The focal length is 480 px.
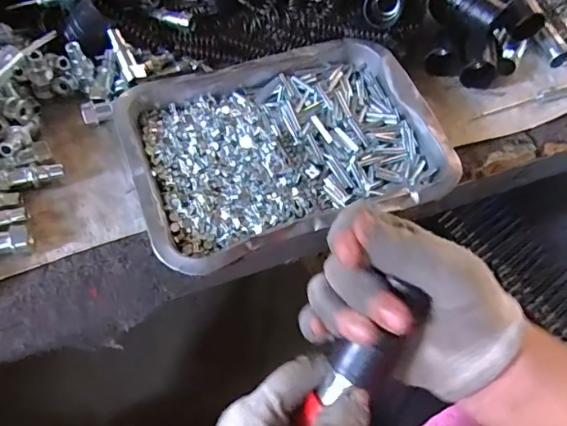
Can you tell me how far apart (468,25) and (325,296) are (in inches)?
13.90

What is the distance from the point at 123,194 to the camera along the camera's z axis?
0.392 metres

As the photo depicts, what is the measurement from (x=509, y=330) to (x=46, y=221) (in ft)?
1.084

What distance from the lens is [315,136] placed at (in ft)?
1.348

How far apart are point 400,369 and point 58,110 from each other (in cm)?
37.5

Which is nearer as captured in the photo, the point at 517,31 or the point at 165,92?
the point at 165,92

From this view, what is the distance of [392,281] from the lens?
0.236 m

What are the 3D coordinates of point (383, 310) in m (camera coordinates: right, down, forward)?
(0.047, 0.046, 0.227)

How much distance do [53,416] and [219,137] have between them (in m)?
0.673

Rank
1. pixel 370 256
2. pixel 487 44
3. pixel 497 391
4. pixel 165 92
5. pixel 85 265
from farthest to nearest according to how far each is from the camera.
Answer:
1. pixel 487 44
2. pixel 165 92
3. pixel 85 265
4. pixel 497 391
5. pixel 370 256

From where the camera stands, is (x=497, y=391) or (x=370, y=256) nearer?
(x=370, y=256)

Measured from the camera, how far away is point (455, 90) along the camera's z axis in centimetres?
48.5

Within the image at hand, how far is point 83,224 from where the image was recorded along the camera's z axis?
372 millimetres

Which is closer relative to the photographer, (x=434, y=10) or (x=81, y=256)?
(x=81, y=256)

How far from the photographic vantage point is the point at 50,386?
2.700 ft

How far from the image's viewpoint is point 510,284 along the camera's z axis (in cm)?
67.5

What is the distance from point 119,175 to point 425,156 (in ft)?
0.862

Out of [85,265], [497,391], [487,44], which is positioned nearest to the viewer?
[497,391]

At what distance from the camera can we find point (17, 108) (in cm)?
38.8

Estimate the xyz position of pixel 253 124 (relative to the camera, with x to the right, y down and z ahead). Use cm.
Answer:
(-2.6, -7.6, 41.1)

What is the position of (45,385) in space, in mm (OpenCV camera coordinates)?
(-409, 296, 820)

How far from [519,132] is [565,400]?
0.285m

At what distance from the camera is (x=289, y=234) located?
1.178 feet
